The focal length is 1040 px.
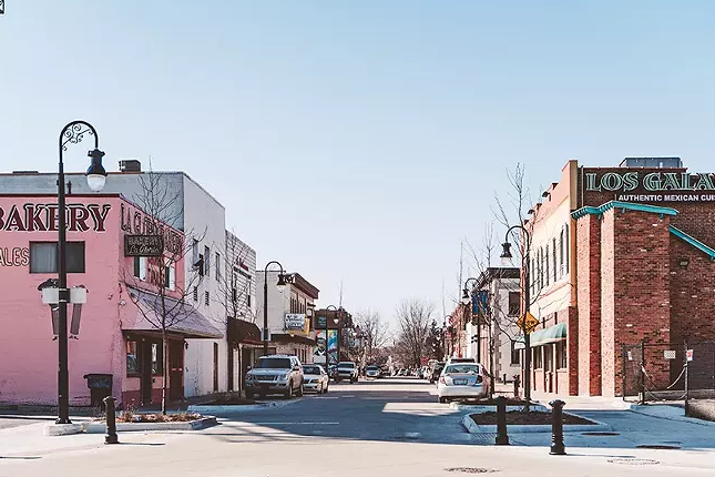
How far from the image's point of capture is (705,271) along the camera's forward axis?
125 ft

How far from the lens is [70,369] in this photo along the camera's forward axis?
3270 cm

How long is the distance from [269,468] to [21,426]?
1183 centimetres

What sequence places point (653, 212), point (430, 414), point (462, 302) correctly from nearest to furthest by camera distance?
point (430, 414), point (653, 212), point (462, 302)

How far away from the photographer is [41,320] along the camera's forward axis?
32.6 m

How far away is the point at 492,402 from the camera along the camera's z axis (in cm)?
3374

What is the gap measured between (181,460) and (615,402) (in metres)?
21.0

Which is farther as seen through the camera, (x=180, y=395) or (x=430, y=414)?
(x=180, y=395)

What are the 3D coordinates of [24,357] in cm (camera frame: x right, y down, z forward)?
(-1053, 377, 3266)

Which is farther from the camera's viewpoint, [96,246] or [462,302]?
[462,302]

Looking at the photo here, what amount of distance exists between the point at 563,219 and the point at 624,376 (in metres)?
13.4

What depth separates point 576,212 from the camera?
138 feet

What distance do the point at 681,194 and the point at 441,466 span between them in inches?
1262

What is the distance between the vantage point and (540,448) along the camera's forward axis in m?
19.7

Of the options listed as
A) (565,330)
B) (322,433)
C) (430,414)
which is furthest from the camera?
(565,330)

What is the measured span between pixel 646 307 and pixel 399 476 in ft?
78.1

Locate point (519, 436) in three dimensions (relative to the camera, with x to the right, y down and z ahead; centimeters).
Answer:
(349, 427, 2232)

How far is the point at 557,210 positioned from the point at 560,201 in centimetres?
116

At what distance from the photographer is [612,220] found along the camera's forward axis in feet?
123

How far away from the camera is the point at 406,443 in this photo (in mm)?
21204

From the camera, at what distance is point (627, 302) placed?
121 feet

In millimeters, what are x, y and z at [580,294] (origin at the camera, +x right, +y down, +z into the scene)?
(9106, 2289, 42367)

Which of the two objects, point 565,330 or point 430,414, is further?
point 565,330
